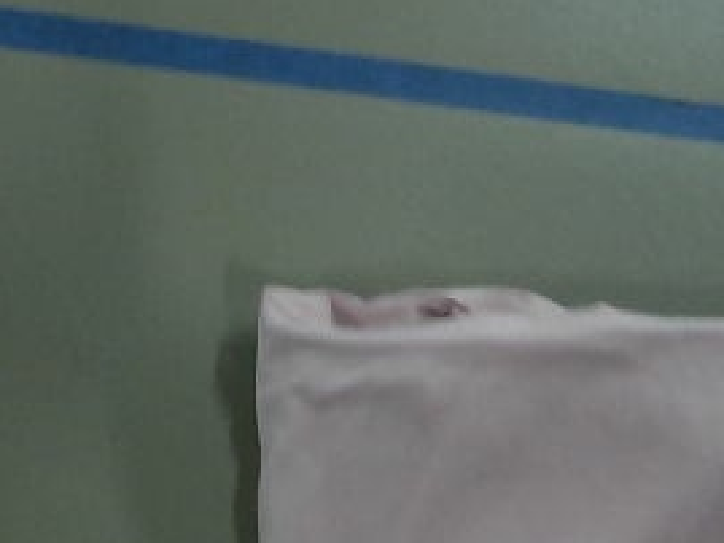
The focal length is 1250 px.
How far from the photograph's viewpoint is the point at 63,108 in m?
0.289

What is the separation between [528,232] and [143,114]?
9.5 cm

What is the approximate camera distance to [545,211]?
0.301m

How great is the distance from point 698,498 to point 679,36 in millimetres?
113

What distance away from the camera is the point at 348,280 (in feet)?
0.949

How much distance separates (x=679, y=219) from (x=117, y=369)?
13.8 centimetres

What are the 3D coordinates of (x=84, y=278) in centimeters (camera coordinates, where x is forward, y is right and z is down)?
(28.4, -6.3, 0.1)

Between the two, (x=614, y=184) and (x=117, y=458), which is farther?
(x=614, y=184)

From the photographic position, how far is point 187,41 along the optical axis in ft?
0.966

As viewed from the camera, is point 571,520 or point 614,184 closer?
point 571,520

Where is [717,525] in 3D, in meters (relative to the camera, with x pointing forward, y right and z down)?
(0.286, 0.079, 0.056)

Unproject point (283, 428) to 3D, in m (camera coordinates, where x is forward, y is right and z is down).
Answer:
(0.274, -0.017, 0.034)

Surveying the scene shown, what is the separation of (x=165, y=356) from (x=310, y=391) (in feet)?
0.112

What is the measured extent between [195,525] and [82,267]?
6.2 cm

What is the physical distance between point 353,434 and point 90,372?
0.059 m

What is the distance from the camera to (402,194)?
11.69 inches

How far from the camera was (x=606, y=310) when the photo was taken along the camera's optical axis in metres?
0.287

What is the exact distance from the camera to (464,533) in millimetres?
276

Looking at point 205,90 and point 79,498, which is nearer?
point 79,498

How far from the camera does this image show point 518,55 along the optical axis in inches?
12.08

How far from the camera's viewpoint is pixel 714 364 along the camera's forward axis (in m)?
0.287
